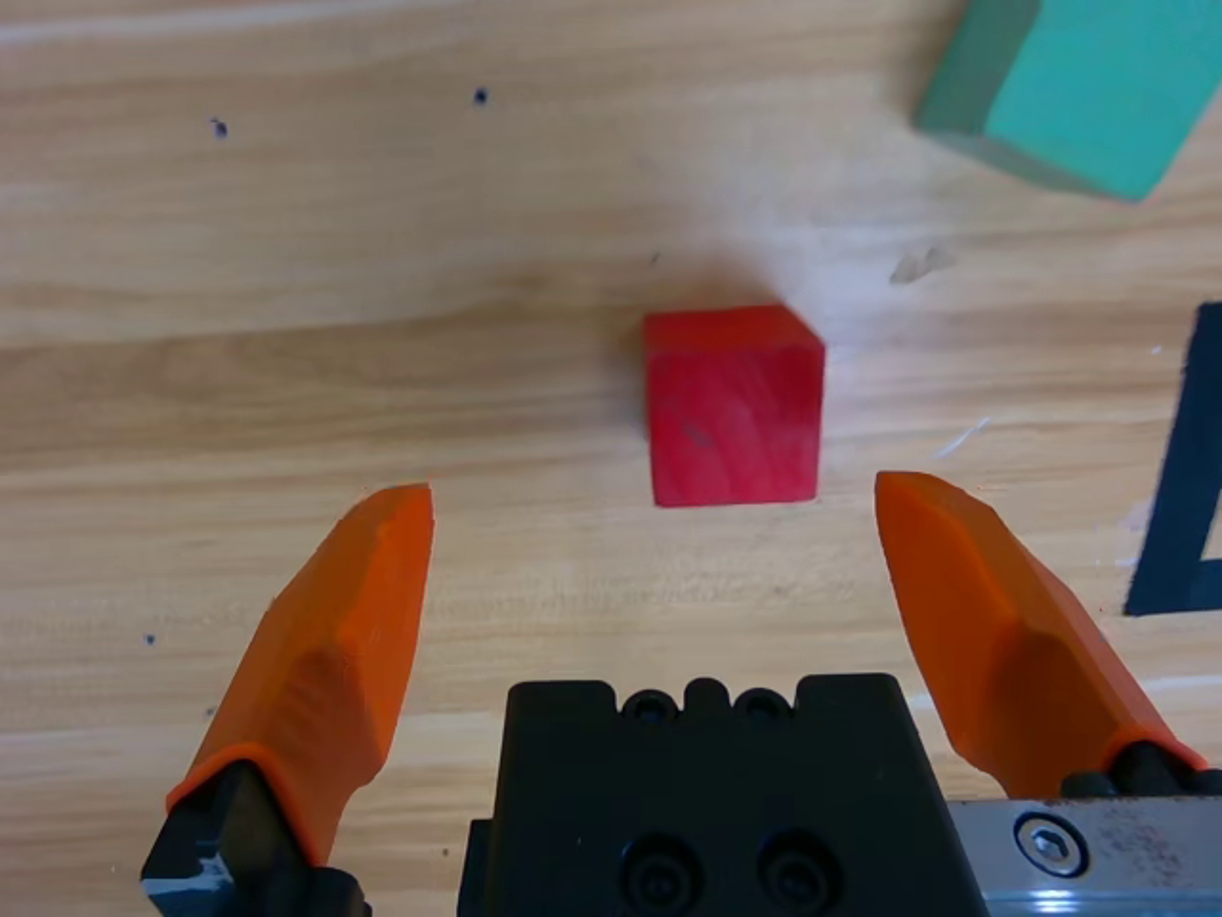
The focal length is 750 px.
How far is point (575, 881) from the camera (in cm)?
6.1
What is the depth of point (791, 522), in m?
0.232
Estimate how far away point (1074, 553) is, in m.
0.235
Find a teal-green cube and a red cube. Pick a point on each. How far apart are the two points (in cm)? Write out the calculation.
Teal-green cube: at (1072, 94), depth ≈ 14.7 cm
Red cube: at (736, 373), depth ≈ 16.9 cm
Gap across the image ≈ 8.2 cm
Depth gap = 16.9 - 14.7 = 2.2 cm
Straight-line distance = √(gap across the image² + depth gap²) = √(8.2² + 2.2²) = 8.5 cm
